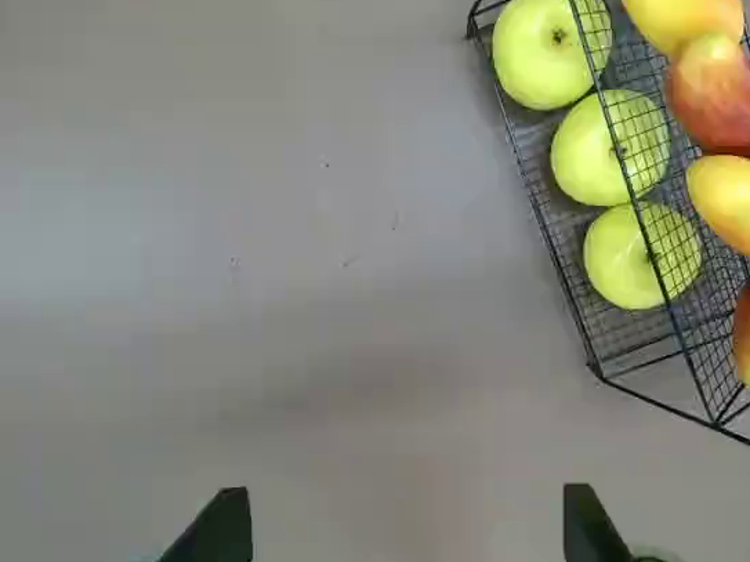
Check the distance from my fingertips to the green apple located at [587, 171]. (in cm) Leave out the unit.

41

